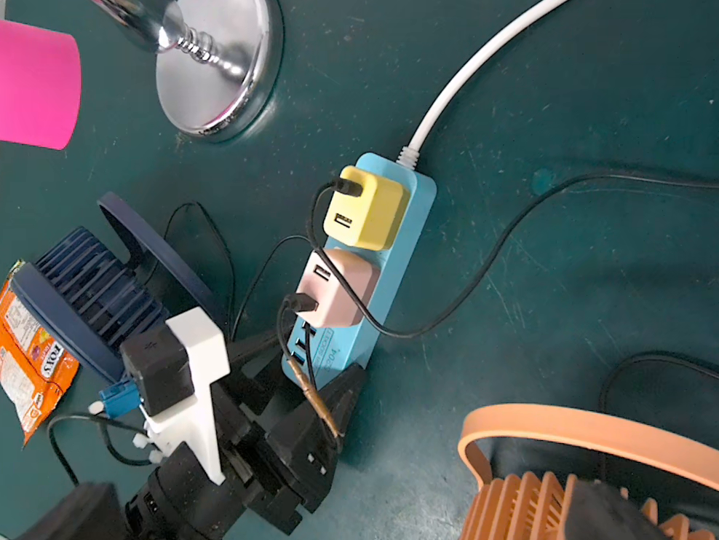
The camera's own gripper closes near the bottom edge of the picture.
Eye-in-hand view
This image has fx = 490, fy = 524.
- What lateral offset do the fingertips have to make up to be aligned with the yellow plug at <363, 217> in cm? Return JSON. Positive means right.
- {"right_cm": 2.2}
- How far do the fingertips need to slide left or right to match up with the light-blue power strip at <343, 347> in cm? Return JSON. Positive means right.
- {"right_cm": 1.2}
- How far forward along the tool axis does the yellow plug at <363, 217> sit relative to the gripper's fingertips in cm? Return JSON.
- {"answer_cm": 20.3}
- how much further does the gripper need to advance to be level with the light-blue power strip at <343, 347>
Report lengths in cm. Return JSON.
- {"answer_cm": 20.4}
